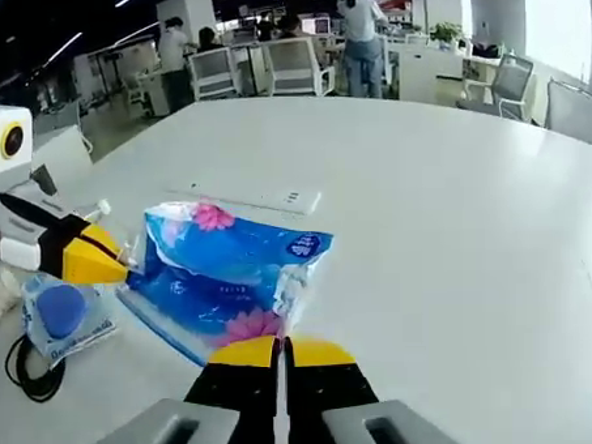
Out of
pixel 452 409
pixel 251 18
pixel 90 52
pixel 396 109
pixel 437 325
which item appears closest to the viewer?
pixel 452 409

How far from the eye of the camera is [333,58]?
254.7cm

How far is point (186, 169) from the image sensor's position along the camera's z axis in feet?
1.795

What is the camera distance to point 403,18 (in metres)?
4.079

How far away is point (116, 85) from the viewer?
4.147m

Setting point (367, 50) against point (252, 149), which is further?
point (367, 50)

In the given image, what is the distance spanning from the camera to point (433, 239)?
32.1 cm

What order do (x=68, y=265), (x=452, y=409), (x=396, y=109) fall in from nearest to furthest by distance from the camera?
(x=68, y=265)
(x=452, y=409)
(x=396, y=109)

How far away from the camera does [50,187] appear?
4.574 feet

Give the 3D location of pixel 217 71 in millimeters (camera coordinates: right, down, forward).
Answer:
(-795, -1572, 2484)

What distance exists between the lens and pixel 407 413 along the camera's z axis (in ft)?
0.171

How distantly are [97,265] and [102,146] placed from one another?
4.121m

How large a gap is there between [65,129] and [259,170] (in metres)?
2.021

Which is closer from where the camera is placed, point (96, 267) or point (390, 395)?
point (96, 267)

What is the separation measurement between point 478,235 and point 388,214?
135 mm

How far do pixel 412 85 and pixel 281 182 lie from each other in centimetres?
268.2

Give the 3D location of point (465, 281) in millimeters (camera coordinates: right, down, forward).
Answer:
(194, 69, 266)

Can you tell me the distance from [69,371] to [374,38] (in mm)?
2819

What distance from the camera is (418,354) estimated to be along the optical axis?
0.704 ft

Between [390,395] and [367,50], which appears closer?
[390,395]

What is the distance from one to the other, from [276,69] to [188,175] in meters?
2.089

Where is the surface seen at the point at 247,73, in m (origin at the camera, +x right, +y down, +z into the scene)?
(-0.617, -1.973, 3.257)

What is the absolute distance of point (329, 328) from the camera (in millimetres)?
251
